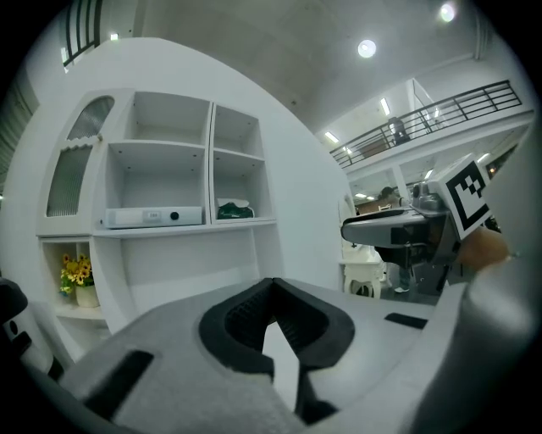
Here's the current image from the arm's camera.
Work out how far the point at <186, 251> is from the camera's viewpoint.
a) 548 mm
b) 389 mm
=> a) 548 mm
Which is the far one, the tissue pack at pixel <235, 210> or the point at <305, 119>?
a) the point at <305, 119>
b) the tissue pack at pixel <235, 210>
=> a) the point at <305, 119>
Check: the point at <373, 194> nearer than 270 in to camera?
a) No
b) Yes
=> b) Yes
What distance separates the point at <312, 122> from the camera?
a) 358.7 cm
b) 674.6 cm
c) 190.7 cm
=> a) 358.7 cm
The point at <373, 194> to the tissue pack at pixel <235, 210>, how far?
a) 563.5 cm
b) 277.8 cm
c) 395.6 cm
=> a) 563.5 cm
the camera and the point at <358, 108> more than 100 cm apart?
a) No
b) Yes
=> b) Yes
